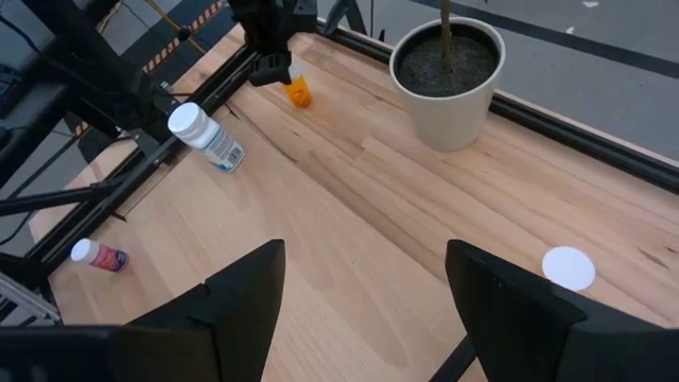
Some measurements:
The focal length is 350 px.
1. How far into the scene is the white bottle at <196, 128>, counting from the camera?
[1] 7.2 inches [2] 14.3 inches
[2]
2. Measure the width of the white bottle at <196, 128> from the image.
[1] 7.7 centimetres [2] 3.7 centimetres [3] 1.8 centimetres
[2]
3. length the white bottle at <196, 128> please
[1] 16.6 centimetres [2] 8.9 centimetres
[2]
